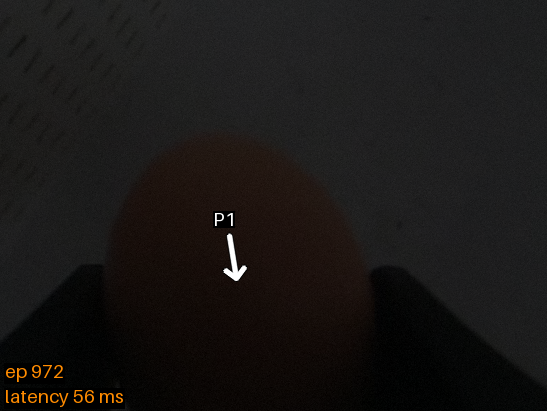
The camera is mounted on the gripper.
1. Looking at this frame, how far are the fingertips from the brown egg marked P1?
The gap from the gripper tips to the brown egg marked P1 is around 31 millimeters.
